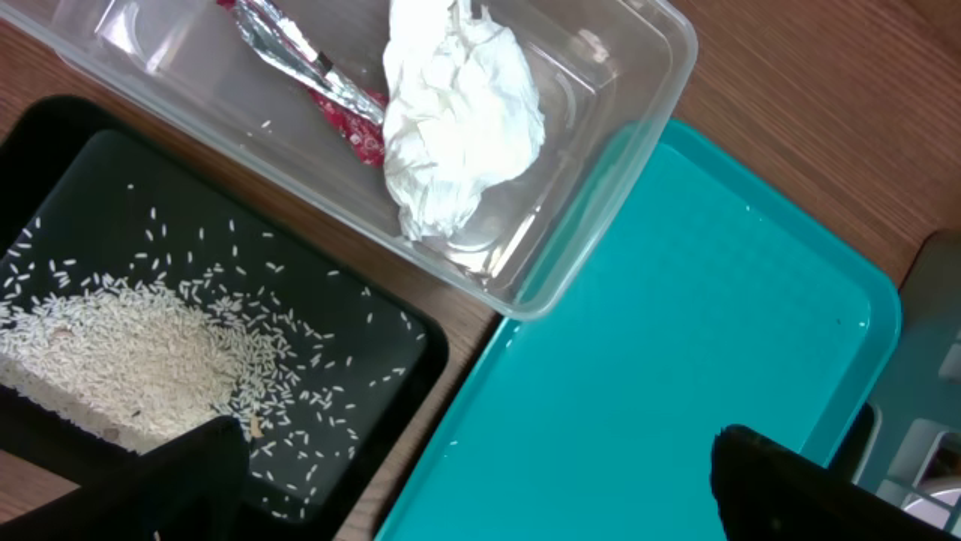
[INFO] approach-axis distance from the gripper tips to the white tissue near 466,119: 23.3 cm
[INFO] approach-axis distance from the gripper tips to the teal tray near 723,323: 26.2 cm
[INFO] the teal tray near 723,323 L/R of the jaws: right
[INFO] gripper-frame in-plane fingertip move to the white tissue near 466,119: left 1.0 cm; up 2.6 cm
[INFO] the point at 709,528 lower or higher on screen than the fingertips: lower
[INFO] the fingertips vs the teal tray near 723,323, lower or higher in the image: lower
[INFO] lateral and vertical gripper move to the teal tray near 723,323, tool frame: right 19.3 cm; down 13.6 cm
